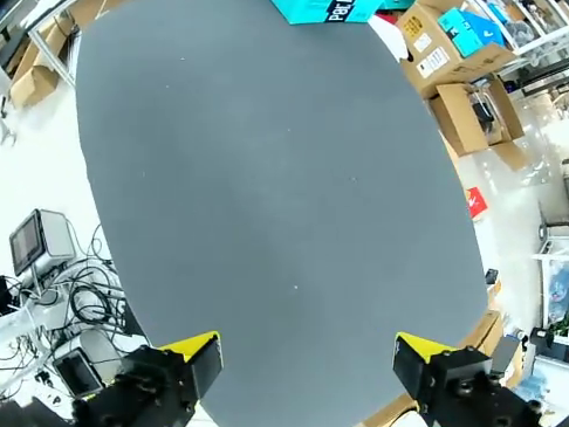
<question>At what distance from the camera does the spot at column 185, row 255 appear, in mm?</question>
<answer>roughly 342 millimetres</answer>
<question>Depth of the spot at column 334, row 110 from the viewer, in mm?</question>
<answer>roughly 418 millimetres</answer>
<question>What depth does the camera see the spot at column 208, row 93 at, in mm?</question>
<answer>roughly 379 millimetres</answer>
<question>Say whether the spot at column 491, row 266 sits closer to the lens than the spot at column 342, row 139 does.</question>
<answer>no</answer>
